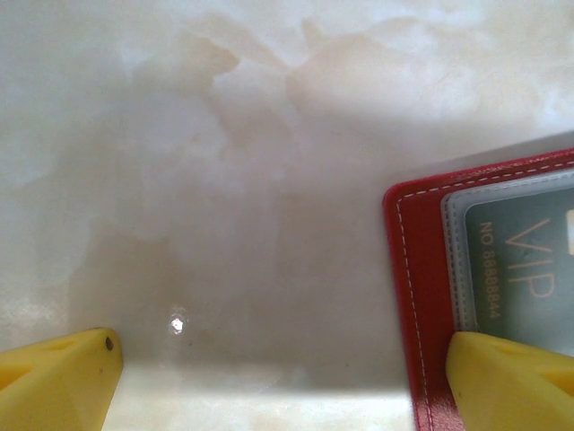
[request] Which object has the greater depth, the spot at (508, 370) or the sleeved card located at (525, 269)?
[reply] The sleeved card located at (525, 269)
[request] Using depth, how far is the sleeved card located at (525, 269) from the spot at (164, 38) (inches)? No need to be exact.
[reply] Roughly 4 in
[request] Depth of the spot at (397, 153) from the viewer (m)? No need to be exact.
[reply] Roughly 0.09 m
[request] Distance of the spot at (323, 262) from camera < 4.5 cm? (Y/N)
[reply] N
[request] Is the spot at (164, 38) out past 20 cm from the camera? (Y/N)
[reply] N
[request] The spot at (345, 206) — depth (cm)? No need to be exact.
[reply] Roughly 9 cm
